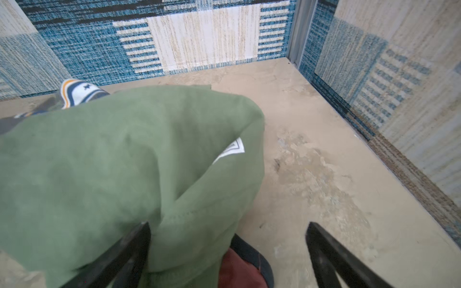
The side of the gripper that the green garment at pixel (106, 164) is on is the left.
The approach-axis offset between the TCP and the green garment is 31 mm.
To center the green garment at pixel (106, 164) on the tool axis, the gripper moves 81 mm to the left and 25 mm up.
